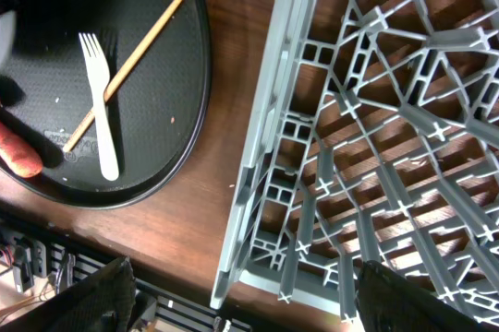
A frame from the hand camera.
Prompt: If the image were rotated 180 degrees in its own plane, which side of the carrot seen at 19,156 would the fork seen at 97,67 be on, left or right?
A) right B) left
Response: B

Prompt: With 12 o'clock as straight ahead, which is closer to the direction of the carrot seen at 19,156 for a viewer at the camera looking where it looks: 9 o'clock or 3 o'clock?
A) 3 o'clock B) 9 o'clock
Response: B

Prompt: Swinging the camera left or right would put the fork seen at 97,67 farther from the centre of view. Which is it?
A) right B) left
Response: A

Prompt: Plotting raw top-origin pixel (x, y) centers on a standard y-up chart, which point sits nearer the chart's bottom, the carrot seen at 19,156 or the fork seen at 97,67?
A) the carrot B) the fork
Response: B

